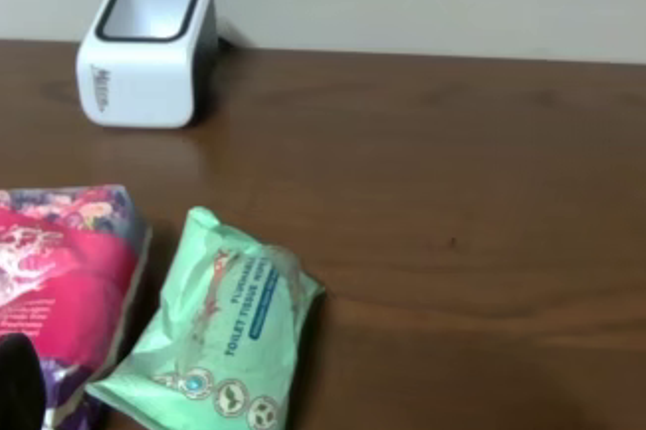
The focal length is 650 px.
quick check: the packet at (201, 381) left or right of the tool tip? left
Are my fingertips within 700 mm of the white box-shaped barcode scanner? yes
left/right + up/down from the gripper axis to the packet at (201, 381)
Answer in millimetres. left by 57, then down by 111
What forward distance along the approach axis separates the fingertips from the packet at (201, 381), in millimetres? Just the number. 112
